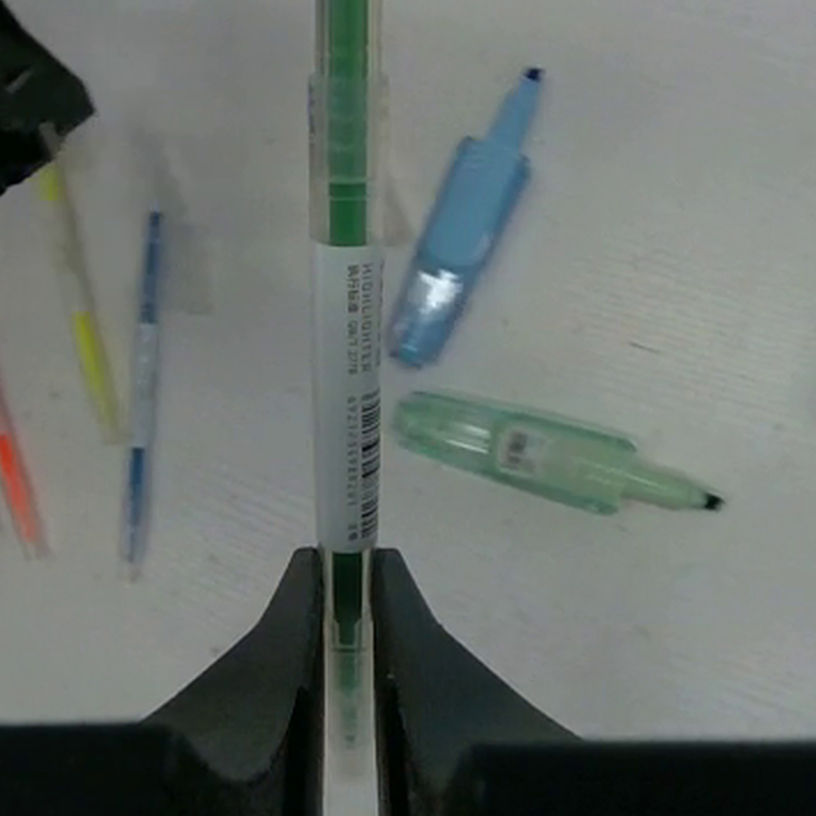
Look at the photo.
Give your best guess for how wide the green marker at (565,462) is.
a) 1.3 cm
b) 2.6 cm
b
width of the blue marker at (478,192)?
a) 3.6 cm
b) 2.5 cm
b
What's the overall length of the green marker at (565,462)?
a) 6.2 cm
b) 20.9 cm
c) 11.4 cm
c
length the blue marker at (478,192) please
a) 7.6 cm
b) 11.4 cm
b
